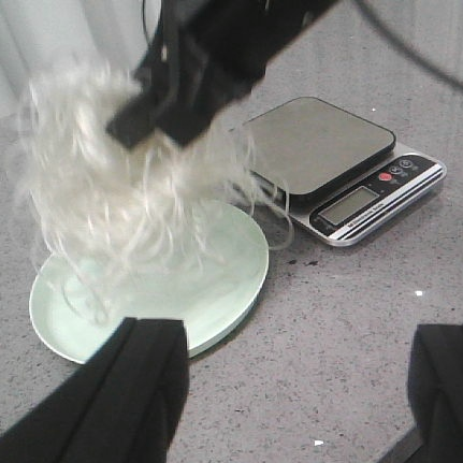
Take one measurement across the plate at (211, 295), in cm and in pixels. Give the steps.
Real size ≈ 17.2 cm
Opposite edges: (35, 331), (268, 263)
Size in the image = sqrt((268 - 35)^2 + (331 - 263)^2) = 243 px
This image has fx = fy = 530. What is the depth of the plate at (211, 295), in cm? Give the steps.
Depth = focal length * real size / size in the image = 530 * 17.2 / 243 = 37.5 cm
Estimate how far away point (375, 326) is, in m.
0.38
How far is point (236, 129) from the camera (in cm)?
52.9
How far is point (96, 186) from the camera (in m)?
0.32
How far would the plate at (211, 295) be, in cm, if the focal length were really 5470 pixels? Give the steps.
Depth = focal length * real size / size in the image = 5470 * 17.2 / 243 = 387.2 cm
